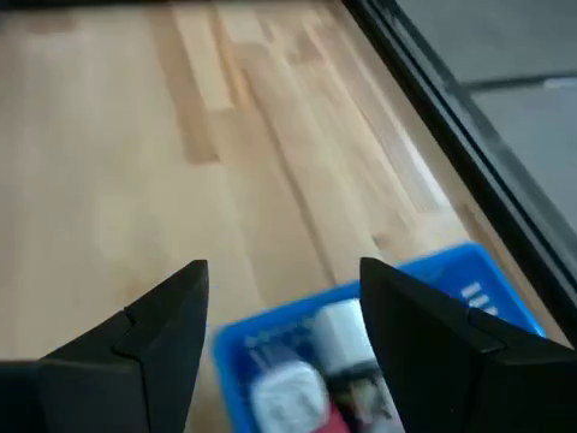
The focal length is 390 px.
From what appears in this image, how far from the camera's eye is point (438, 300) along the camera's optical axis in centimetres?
8.1

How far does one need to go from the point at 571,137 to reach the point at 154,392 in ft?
6.95

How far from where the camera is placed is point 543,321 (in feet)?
0.88

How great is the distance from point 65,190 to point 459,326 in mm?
258

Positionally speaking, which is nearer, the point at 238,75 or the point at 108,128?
the point at 108,128

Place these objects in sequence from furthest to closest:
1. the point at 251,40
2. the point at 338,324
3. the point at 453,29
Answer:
1. the point at 453,29
2. the point at 251,40
3. the point at 338,324

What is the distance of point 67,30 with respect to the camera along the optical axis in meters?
0.33

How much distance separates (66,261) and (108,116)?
12.2cm

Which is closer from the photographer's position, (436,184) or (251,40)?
(436,184)

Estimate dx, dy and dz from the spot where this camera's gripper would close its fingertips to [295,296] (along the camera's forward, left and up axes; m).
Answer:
(0.136, -0.002, -0.032)

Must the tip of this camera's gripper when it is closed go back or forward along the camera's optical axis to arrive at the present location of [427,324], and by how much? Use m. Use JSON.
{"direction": "back", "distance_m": 0.035}

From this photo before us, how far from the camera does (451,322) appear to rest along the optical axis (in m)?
0.07

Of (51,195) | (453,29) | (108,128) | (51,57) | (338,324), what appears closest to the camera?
(338,324)

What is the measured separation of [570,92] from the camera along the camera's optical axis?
75.64 inches

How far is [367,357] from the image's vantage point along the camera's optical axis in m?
0.17

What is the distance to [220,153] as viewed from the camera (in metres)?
0.29

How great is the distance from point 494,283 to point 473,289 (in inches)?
0.47

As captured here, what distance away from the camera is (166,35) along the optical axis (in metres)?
0.35

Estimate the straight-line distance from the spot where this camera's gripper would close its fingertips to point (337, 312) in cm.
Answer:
7.7

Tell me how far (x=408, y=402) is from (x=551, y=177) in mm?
1837

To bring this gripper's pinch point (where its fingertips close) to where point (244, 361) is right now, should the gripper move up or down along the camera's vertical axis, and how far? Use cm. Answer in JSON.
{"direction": "down", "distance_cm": 4.8}

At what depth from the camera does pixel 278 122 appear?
319mm

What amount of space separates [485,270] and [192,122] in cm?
22.4

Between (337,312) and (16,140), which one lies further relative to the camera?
(16,140)

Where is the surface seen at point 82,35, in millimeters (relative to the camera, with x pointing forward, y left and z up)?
(331, 183, 161)

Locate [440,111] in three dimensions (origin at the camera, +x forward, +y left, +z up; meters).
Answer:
(0.335, -0.125, 0.087)

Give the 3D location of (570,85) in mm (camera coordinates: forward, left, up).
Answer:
(1944, -1324, 616)
